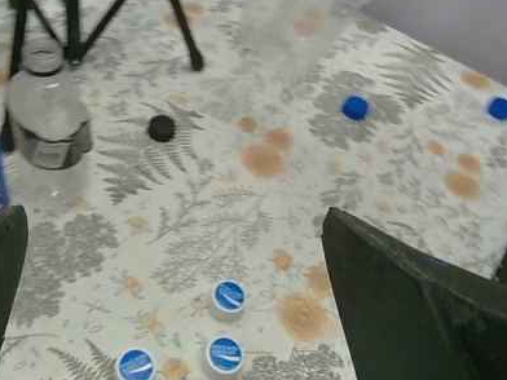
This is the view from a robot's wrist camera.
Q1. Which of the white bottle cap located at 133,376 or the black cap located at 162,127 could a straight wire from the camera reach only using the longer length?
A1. the black cap

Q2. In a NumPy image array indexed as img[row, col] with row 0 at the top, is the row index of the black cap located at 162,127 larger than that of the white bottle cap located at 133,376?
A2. no

